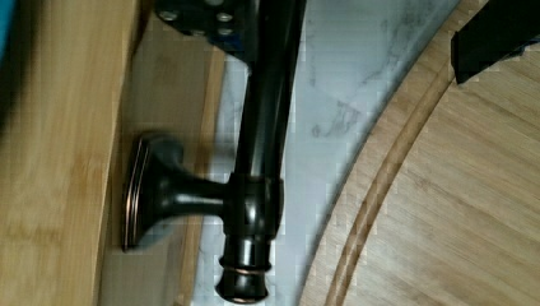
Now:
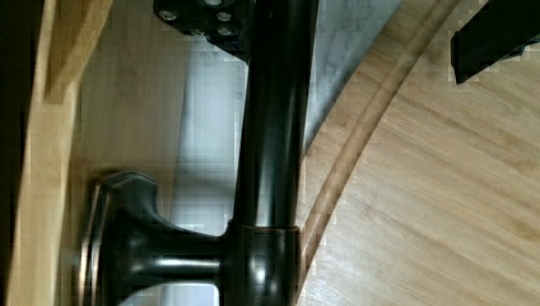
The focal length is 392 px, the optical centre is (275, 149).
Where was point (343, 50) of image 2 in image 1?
[403, 43]
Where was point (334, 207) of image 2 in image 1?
[393, 179]
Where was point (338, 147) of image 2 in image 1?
[398, 128]
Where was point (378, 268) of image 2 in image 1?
[430, 231]
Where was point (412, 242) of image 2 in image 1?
[460, 211]
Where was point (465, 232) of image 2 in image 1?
[507, 203]
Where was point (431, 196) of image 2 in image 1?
[478, 172]
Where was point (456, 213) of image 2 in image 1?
[500, 187]
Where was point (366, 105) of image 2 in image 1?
[424, 92]
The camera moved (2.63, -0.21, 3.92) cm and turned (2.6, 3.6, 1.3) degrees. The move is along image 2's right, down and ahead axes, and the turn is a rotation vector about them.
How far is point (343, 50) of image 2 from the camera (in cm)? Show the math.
In image 1: (403, 43)
Lens distortion: small
With the camera's turn undone = (403, 43) rotated by (-2.6, -3.6, -1.3) degrees = (373, 61)
Disparity in x = 373 - 343 = 30 px
Pixels from centre = 373 - 275 = 98 px
Depth = (focal length · move right - pixels from centre · move ahead) / disparity = (392 · 2.63 - 98 · 3.92) / 30 = (1030.96 - 384.16) / 30 = 646.8 / 30 = 21.6 cm
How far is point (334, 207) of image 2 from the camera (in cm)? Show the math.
In image 1: (393, 179)
Lens distortion: small
With the camera's turn undone = (393, 179) rotated by (-2.6, -3.6, -1.3) degrees = (368, 194)
Disparity in x = 368 - 334 = 34 px
Pixels from centre = 368 - 275 = 93 px
Depth = (focal length · move right - pixels from centre · move ahead) / disparity = (392 · 2.63 - 93 · 3.92) / 34 = (1030.96 - 364.56) / 34 = 666.4 / 34 = 19.6 cm
